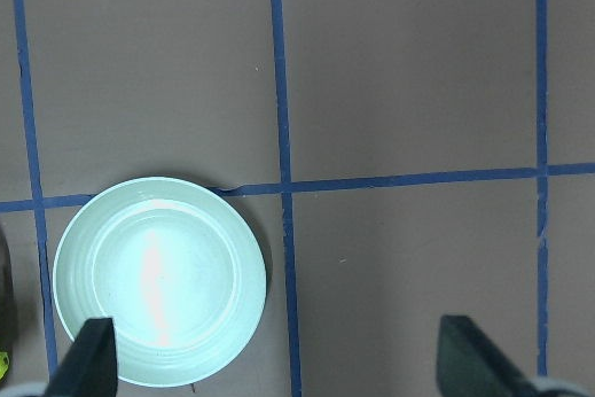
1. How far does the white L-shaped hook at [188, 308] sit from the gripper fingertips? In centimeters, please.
I can't tell, because I don't see any white L-shaped hook.
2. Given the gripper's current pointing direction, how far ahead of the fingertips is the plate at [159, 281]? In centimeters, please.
Approx. 34 centimeters.
